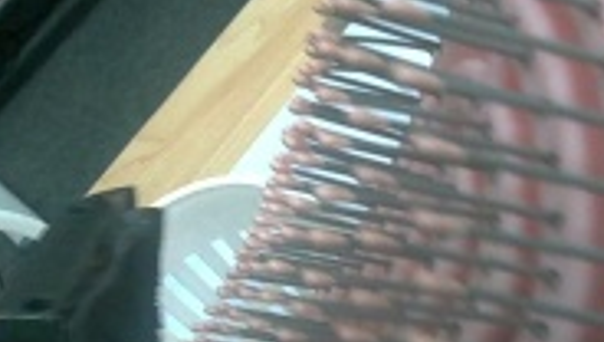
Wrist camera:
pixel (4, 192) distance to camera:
57.1 inches
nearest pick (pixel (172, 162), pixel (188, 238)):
Pixel (188, 238)
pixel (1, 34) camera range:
74.9 inches
